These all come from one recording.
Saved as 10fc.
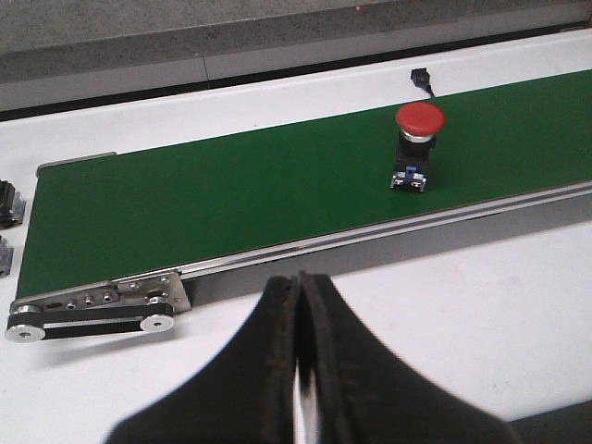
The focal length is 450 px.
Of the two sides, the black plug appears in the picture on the right.
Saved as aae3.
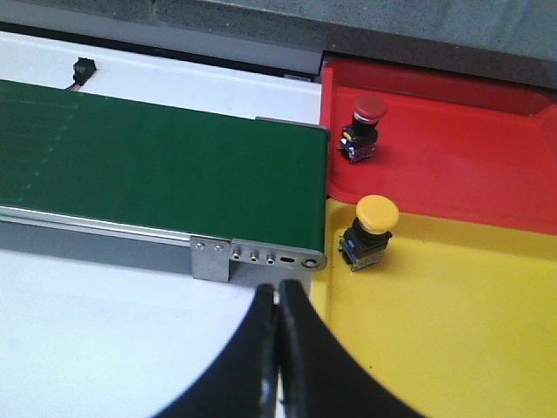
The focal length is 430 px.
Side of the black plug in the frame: left.
